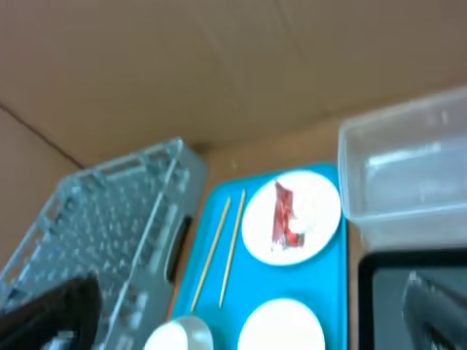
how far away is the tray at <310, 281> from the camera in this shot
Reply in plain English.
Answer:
Estimated at 48.0 centimeters.
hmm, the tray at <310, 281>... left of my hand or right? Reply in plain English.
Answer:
I'm going with right.
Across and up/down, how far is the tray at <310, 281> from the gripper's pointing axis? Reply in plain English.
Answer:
You'd move 8.9 centimeters to the right and 27.7 centimeters down.
